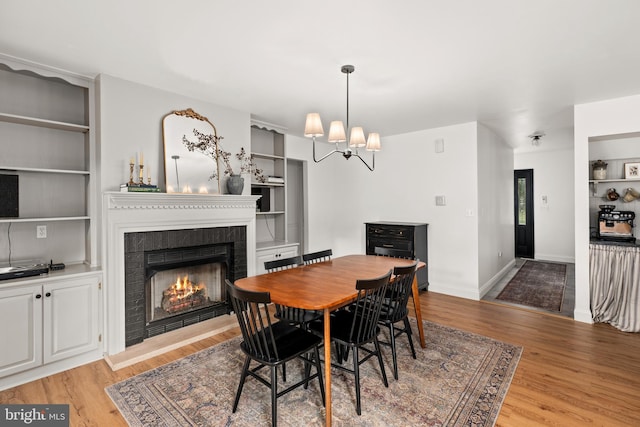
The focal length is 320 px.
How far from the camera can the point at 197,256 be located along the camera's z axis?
3486 mm

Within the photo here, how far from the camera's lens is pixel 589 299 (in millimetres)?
3684

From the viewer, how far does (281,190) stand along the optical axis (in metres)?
5.12

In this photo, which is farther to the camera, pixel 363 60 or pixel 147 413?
pixel 363 60

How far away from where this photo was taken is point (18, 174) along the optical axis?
108 inches

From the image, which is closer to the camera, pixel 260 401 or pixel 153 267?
pixel 260 401

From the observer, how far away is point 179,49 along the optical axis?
2.44 m

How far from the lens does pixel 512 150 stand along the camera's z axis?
6527 millimetres

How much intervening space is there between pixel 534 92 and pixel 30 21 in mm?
4265

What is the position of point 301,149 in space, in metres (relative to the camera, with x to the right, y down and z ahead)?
(-0.31, -1.07, 5.38)

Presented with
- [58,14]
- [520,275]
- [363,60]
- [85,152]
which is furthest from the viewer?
[520,275]

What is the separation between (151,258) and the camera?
3.14 m

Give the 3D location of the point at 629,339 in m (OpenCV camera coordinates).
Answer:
(3.13, 1.27, 3.24)

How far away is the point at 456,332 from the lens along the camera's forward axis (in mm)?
3377

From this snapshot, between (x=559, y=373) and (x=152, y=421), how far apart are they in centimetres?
304

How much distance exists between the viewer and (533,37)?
224cm

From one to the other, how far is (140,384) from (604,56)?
14.5ft

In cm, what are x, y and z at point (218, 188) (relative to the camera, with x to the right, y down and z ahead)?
(-117, -29, 368)

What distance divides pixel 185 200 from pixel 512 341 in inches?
140

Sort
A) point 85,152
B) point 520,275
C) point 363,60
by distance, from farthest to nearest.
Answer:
point 520,275 > point 85,152 > point 363,60

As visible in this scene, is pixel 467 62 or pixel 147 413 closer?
pixel 147 413

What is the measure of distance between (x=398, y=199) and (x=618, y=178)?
9.52ft

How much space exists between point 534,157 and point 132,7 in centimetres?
788
